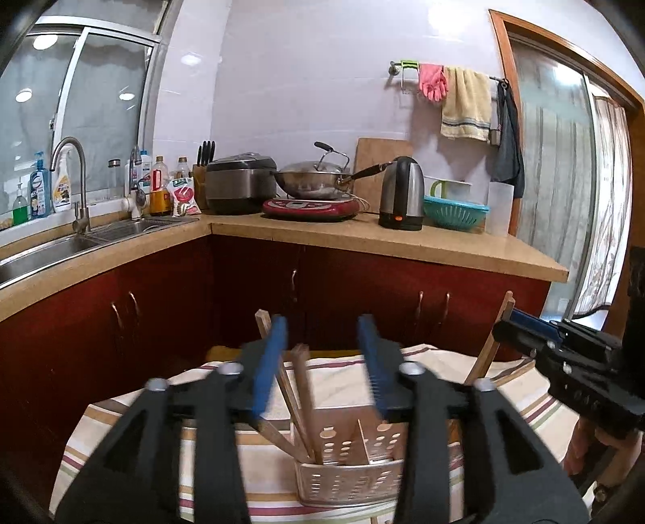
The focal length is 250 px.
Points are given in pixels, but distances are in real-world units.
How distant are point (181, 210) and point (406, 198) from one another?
85.6 cm

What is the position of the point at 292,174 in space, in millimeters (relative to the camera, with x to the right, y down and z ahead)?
(-105, -303, 832)

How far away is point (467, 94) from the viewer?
74.7cm

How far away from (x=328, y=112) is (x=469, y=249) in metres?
0.945

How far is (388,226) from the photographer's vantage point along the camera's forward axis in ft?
2.488

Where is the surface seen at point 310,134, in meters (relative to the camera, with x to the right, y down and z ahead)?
(-0.060, -0.643, 1.144)

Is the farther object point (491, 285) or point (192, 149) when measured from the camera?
point (192, 149)

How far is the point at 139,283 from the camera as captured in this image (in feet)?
1.719

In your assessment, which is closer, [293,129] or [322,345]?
[322,345]

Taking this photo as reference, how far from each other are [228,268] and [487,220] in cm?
101.3

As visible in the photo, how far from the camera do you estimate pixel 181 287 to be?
68.3cm

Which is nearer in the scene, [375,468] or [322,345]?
[375,468]

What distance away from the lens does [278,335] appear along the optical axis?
0.346 feet

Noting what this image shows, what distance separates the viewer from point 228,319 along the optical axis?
2.907ft

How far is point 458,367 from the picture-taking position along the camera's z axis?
43.6 centimetres

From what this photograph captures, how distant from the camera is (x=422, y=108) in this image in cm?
93.1

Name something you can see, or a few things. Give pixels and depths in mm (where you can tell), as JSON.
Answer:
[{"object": "chopstick", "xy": [306, 399]}, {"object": "L-shaped counter", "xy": [403, 242], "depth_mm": 599}, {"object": "pale perforated plastic utensil holder", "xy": [347, 480]}, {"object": "striped cloth", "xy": [536, 407]}, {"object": "sink", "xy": [61, 250]}]

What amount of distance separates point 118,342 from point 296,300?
1.778ft
